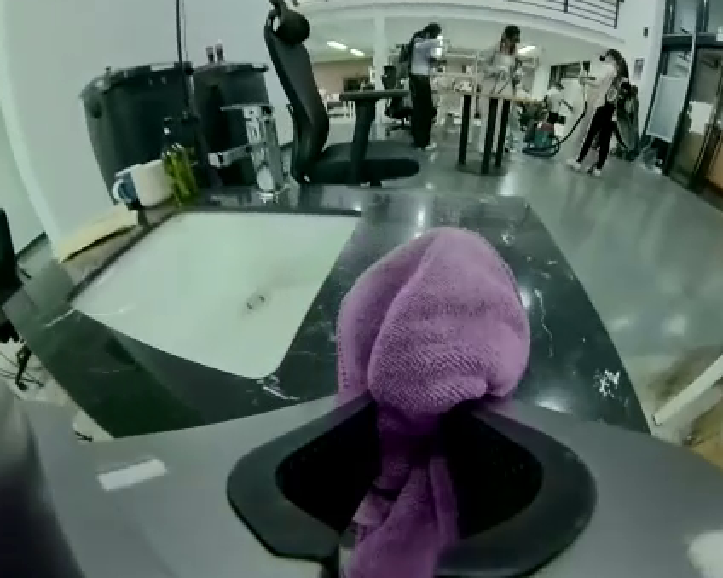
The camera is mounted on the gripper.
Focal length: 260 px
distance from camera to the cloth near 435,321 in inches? about 3.6 in
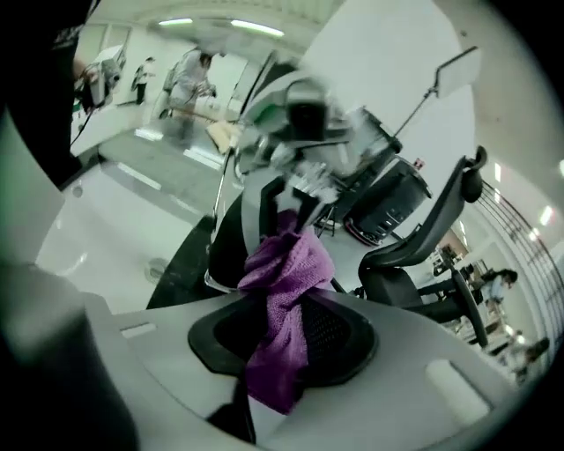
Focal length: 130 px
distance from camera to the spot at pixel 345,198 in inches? about 43.9 in
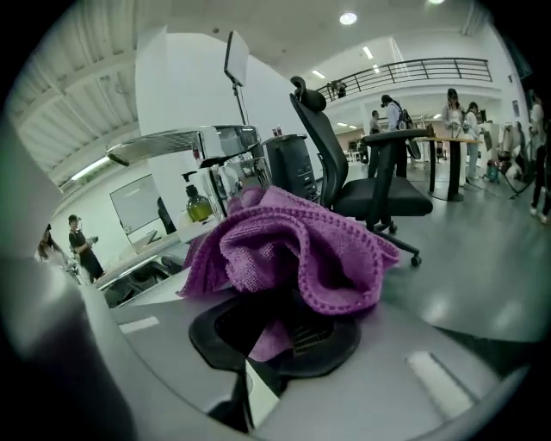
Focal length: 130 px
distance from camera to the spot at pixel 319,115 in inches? about 25.4 in
